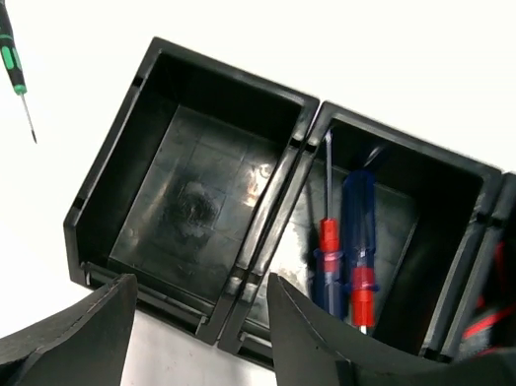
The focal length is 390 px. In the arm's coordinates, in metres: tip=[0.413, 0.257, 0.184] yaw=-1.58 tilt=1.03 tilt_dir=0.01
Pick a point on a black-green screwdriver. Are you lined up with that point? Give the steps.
Black-green screwdriver: at (10, 54)
Going straight down, the gripper lands at: (216, 292)
Offset right in the image ≈ -0.182 m
Offset up in the image ≈ 0.205 m
Image right, in the arm's axes = (cos(yaw), sin(yaw)) = (cos(-1.58), sin(-1.58)) = (-0.009, -1.000)
Image up, in the arm's axes = (-sin(yaw), cos(yaw)) = (1.000, -0.009)
Move = offset right × image right + offset up × image up = -0.182 × (-0.009, -1.000) + 0.205 × (1.000, -0.009) = (0.207, 0.180) m
Goal = tip + move = (0.413, 0.257) + (0.207, 0.180) = (0.620, 0.437) m
Distance to move = √(0.207² + 0.180²) = 0.274 m
Lined up (within 0.02 m)? 0.274 ≥ 0.02, so no
